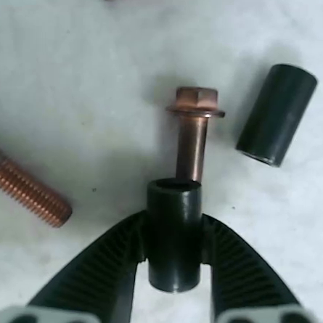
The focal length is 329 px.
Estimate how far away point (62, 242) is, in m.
0.12
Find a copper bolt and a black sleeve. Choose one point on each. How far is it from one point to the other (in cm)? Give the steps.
Copper bolt: at (194, 132), depth ≈ 12.0 cm
Black sleeve: at (174, 204), depth ≈ 10.7 cm
Gap across the image ≈ 2.6 cm
Depth gap = 12.0 − 10.7 = 1.3 cm
Distance = √(gap across the image² + depth gap²) = √(2.6² + 1.3²) = 2.9 cm
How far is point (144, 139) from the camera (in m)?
0.12
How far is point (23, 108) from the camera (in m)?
0.11
